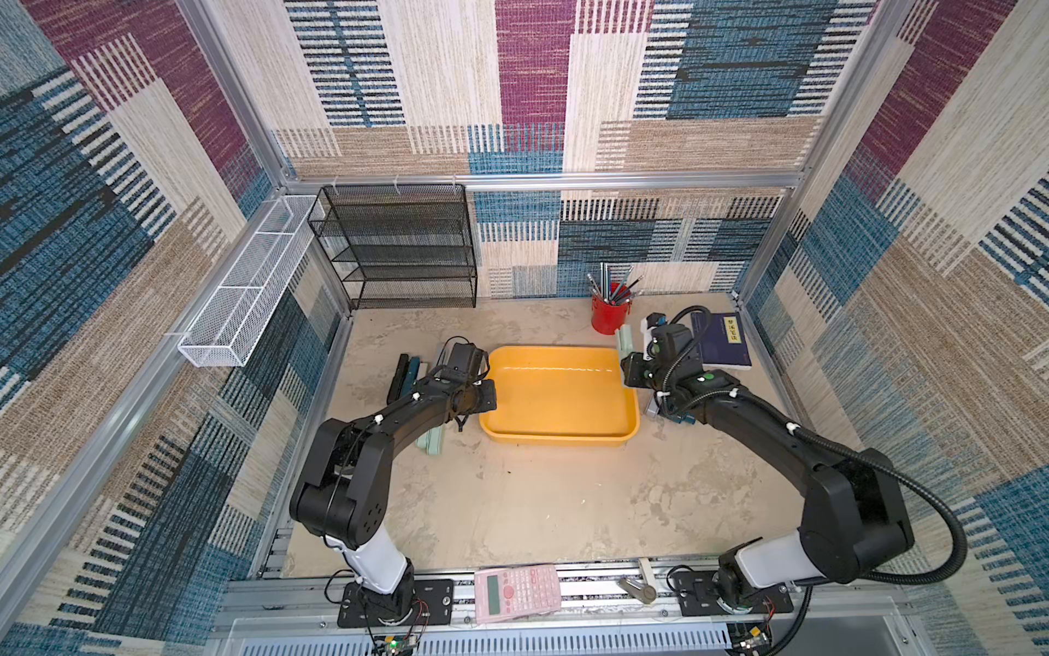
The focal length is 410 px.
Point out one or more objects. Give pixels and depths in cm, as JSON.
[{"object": "pink calculator", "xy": [508, 590], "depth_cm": 75.1}, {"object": "white wire mesh basket", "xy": [227, 324], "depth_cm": 72.2}]
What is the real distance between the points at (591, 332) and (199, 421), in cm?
88.1
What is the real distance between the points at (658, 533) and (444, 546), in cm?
42.6
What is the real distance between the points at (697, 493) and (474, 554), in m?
0.47
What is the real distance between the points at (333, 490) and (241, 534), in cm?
51.1
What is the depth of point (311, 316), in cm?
108.6
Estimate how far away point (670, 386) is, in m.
0.67
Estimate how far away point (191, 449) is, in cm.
69.6
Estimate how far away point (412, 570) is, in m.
0.69
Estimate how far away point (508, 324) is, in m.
1.18
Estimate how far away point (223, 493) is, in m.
0.77
